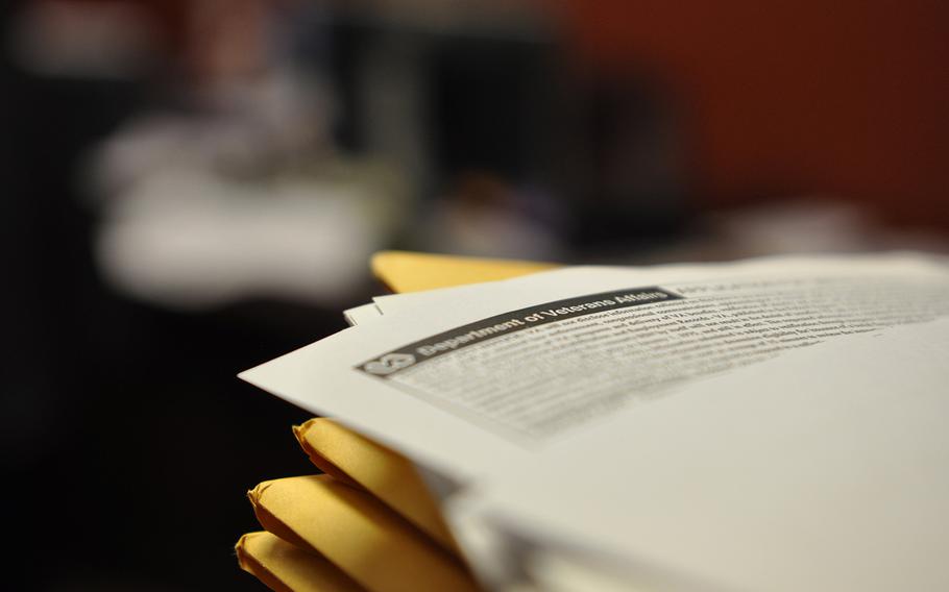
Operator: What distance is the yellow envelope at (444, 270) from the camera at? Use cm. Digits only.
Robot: 51.9
